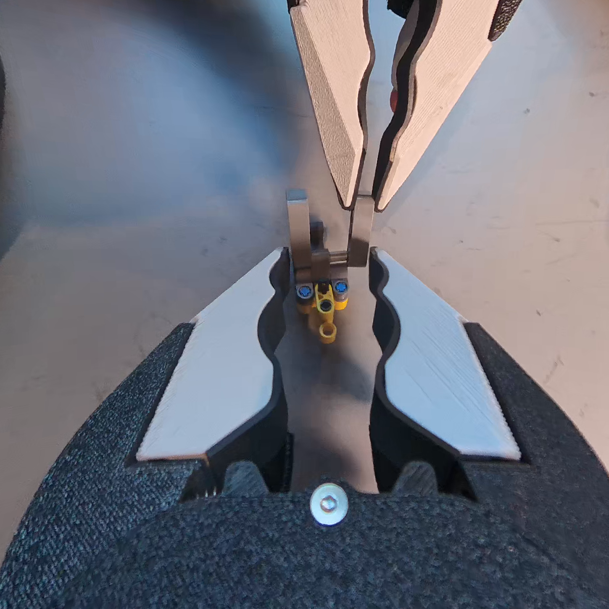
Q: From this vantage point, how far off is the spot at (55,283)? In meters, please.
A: It's 0.165 m away.
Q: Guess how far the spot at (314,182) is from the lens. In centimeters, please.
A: It's roughly 17.8 cm from the lens.
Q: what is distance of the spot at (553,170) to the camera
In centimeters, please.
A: Looks like 18.2 cm.
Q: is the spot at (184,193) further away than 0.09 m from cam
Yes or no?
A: yes
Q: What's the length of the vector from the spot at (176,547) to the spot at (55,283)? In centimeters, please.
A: Somewhere around 15.4 cm.
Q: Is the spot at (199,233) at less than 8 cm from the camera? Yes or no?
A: no
